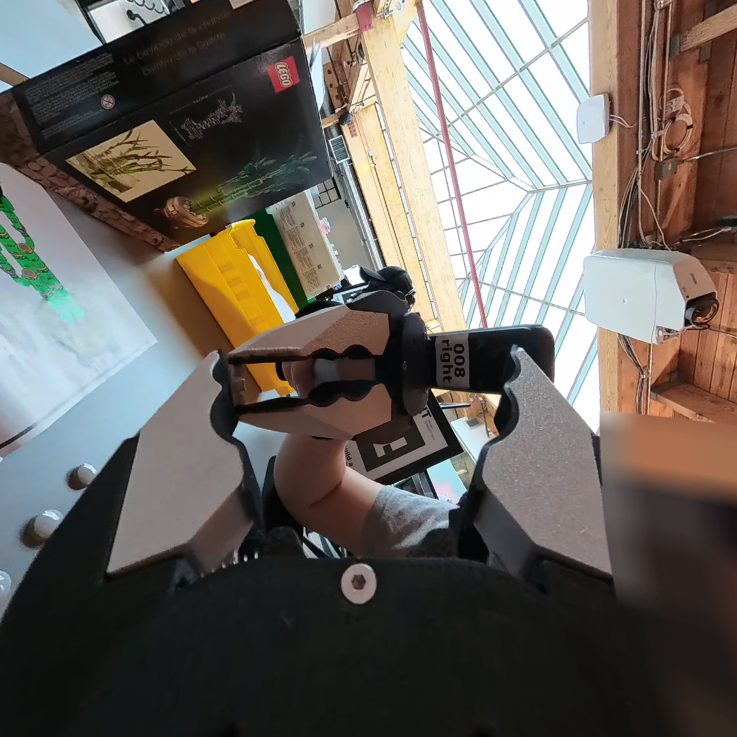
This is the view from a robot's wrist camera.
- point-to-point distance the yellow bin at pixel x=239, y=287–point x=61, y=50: 34.6 cm
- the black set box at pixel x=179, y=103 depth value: 26.1 cm
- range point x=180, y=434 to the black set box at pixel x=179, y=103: 31.9 cm
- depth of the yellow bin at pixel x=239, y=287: 49.1 cm
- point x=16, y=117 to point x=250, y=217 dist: 55.9 cm
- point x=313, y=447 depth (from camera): 39.8 cm
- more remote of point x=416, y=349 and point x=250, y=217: point x=250, y=217
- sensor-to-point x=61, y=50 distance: 39.3 cm
